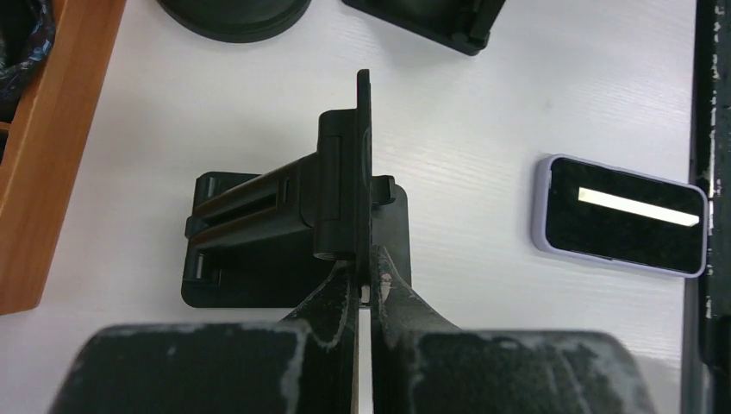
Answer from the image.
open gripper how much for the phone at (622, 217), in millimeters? Just about 75 millimeters.
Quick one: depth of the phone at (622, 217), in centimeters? About 28.4 centimeters from the camera.
